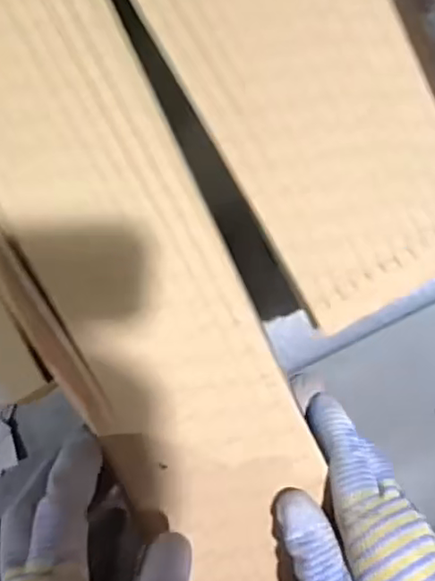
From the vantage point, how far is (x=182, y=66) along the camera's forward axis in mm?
283

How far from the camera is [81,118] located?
0.955 feet

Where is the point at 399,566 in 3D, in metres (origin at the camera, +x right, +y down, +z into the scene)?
(0.081, 0.120, 0.265)

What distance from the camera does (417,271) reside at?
283mm

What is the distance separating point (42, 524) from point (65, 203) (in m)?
0.144

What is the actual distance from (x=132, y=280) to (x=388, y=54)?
0.547 feet

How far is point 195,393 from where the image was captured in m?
0.305

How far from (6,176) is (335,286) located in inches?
6.49

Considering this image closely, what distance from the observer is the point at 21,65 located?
28.8cm

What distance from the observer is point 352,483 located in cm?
29.2

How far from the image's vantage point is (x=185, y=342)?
0.990 feet

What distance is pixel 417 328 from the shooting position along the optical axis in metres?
1.372

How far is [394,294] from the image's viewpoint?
28.5cm

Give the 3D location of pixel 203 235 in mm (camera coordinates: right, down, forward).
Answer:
(-6, -28, 297)

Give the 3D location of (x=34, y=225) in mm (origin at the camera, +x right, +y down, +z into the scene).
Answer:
(-86, -32, 296)

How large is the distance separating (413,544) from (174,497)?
4.57 inches

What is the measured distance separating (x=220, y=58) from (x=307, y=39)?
4.3 cm

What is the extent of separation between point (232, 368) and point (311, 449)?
5.7 centimetres
